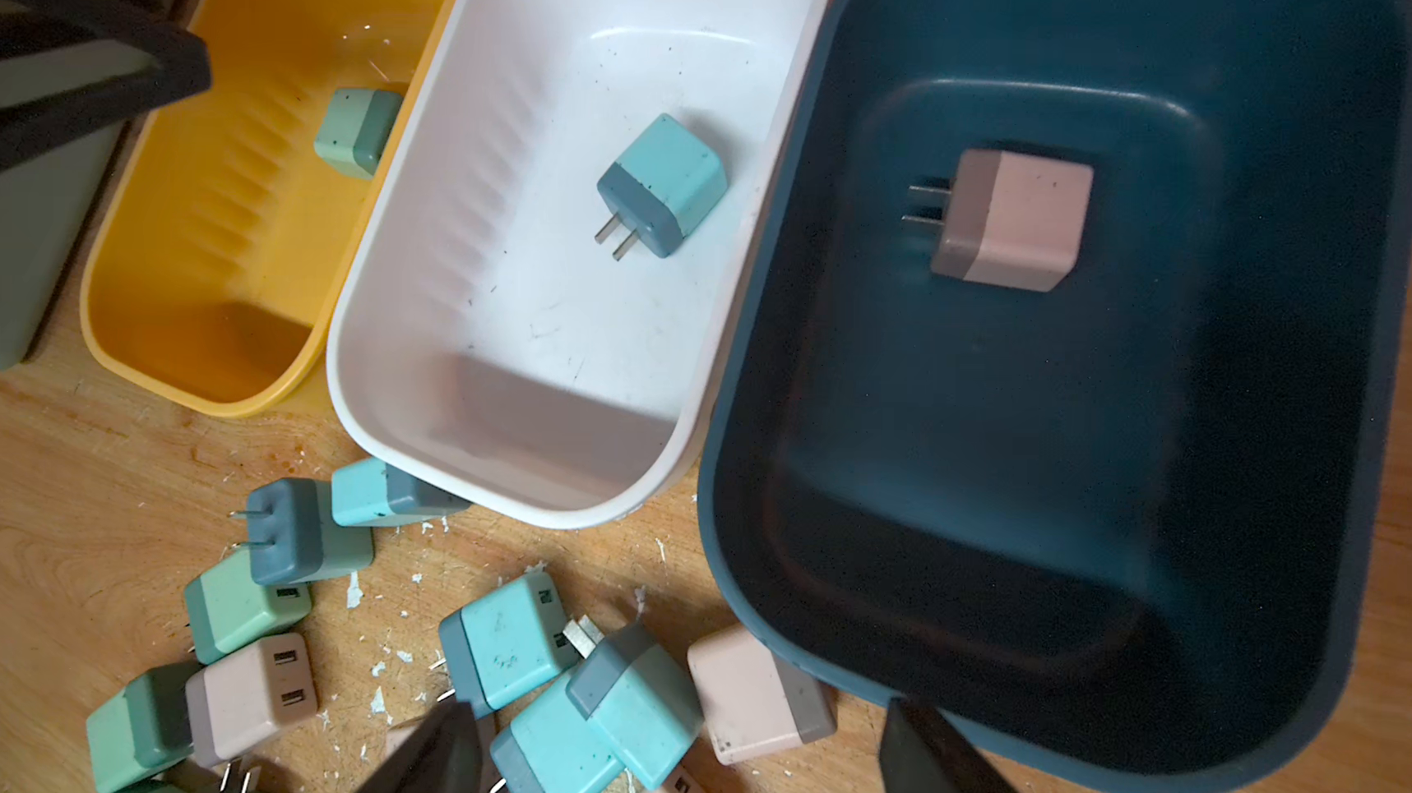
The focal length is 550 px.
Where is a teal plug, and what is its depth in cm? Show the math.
Location: (660, 188)
Opposite edges: (615, 161), (694, 230)
Size in the image = √((694 - 615)² + (230 - 161)²) = 105 px
Actual size ≈ 4.5 cm
Depth = focal length · actual size / size in the image = 550 · 4.5 / 105 = 23.6 cm
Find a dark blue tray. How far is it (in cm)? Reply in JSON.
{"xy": [1039, 503], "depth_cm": 20.8}
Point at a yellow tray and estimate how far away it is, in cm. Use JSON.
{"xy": [228, 239], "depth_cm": 32.9}
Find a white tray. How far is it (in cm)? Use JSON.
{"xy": [524, 359], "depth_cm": 27.8}
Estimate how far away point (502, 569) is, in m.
0.263
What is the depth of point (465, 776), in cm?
9.3
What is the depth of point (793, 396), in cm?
23.7
